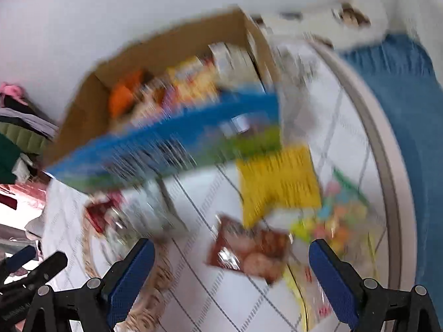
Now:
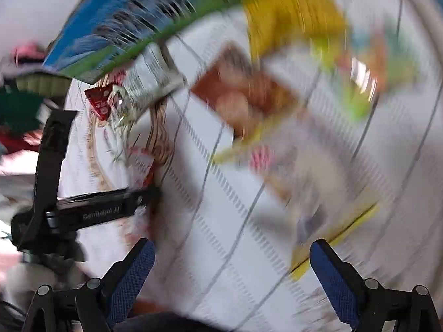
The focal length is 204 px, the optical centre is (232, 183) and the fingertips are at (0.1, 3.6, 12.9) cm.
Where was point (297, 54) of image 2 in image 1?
[281, 214]
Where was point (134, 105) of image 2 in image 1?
[137, 237]
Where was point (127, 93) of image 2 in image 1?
[130, 223]
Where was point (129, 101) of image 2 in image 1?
[133, 232]
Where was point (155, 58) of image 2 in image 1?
[157, 200]
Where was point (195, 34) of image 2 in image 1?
[193, 183]
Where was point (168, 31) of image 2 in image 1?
[168, 173]
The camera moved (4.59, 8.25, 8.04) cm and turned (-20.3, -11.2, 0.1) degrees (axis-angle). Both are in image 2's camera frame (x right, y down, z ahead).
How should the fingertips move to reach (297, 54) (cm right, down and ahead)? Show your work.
In image 1: (281, 214)
Lens distortion: too large to triangulate
Depth ≈ 16.0 cm
Right of the camera ≈ 6.2 cm
Down from the camera ≈ -12.4 cm
Offset = (right, down, depth) - fingertips = (6.2, -12.4, 16.0) - (0.1, 3.6, 12.9) = (6.1, -16.0, 3.1) cm
Between the fingers? no
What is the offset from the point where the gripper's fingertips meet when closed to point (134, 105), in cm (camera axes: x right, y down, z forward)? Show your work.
In image 1: (137, 237)
Lens distortion: too large to triangulate
Depth ≈ 24.1 cm
Right of the camera ≈ -13.5 cm
Down from the camera ≈ -10.7 cm
Offset = (right, down, depth) - fingertips = (-13.5, -10.7, 24.1) - (0.1, 3.6, 12.9) = (-13.6, -14.3, 11.2) cm
Between the fingers? no
